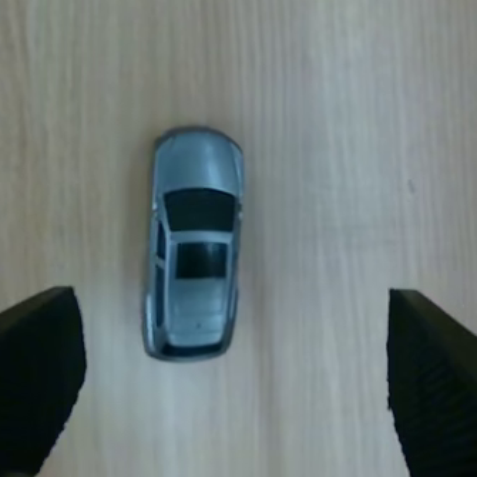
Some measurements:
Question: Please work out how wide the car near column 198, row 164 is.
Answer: 2.4 cm

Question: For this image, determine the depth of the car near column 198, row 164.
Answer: 15.4 cm

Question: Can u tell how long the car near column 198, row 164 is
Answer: 6.5 cm

